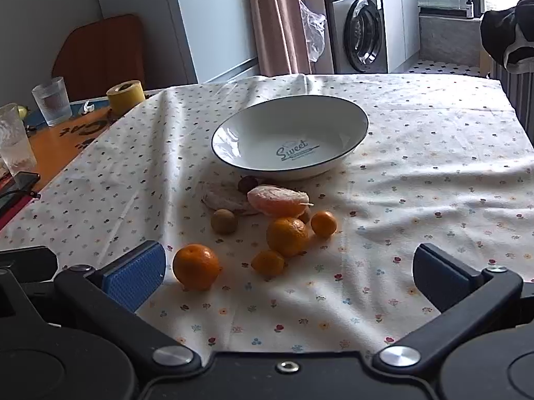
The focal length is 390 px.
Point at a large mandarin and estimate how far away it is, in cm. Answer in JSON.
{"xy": [196, 267], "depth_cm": 32.5}
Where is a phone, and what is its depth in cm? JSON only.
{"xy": [3, 201], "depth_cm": 51.5}
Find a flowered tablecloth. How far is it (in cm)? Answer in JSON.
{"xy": [432, 173], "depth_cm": 42.9}
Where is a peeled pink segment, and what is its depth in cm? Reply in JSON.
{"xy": [279, 199], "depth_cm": 37.4}
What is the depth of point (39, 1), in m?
1.22
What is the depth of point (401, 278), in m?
0.31
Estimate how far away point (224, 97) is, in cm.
74.6
